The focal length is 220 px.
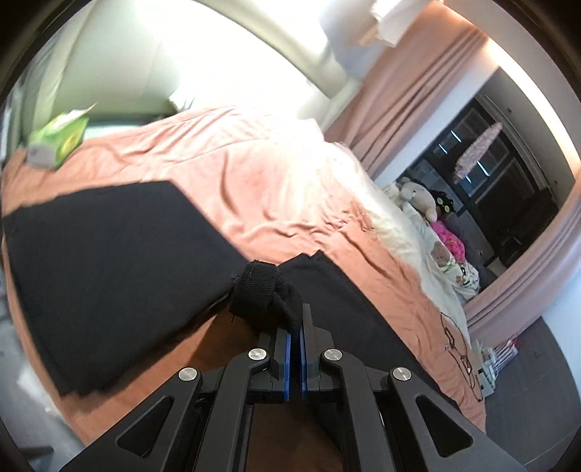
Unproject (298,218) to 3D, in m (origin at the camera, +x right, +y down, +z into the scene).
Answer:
(0.015, -0.087, 0.583)

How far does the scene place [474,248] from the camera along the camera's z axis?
1.43 meters

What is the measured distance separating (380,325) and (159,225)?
1.651 ft

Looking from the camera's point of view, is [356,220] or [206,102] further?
[356,220]

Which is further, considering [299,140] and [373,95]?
[373,95]

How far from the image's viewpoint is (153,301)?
0.19 metres

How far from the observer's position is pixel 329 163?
864 mm

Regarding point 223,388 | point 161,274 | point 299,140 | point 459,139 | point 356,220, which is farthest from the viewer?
point 459,139

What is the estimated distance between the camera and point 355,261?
2.043 ft

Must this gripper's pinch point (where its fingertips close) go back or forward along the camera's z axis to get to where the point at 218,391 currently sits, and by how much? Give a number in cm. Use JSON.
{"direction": "back", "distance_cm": 7.2}

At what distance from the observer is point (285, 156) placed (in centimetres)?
58.0

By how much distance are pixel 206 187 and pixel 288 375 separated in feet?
1.42

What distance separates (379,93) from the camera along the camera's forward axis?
44.87 inches

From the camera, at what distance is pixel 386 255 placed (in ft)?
2.70

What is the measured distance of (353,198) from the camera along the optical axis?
88.2 centimetres

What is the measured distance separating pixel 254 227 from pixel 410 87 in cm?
145.4

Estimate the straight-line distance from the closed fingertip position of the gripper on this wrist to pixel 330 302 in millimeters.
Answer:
325

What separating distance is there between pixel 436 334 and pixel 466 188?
1.91 m

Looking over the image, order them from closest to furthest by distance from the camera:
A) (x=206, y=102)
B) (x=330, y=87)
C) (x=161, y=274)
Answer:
1. (x=161, y=274)
2. (x=206, y=102)
3. (x=330, y=87)

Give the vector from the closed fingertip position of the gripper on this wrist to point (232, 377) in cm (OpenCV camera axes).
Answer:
(-2.0, 0.9, -6.4)

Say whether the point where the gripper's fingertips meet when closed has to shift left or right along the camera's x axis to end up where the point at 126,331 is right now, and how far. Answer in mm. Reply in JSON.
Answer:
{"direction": "left", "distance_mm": 151}

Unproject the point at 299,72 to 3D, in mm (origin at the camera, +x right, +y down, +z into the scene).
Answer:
(30, -842, 804)

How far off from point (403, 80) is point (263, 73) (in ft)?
3.30

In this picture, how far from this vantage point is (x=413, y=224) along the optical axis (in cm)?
137.0

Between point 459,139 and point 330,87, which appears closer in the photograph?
point 330,87

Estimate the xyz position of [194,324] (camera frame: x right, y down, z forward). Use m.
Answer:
(-0.119, 0.090, 0.244)

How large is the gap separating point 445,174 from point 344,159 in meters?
1.52
